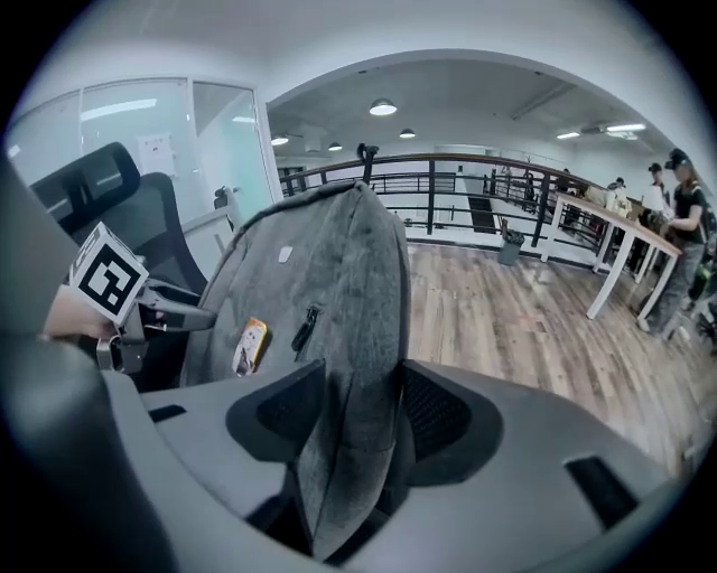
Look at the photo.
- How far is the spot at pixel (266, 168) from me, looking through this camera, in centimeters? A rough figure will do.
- It's 194 centimeters away.
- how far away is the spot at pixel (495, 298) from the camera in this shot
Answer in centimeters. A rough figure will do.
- 104 centimeters.
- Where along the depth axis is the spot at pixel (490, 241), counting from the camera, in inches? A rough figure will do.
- About 67 inches from the camera.
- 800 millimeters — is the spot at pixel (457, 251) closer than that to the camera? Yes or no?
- No.
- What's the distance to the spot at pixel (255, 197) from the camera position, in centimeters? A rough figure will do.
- Approximately 224 centimeters.
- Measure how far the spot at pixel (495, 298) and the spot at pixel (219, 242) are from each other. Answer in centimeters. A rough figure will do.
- Roughly 159 centimeters.
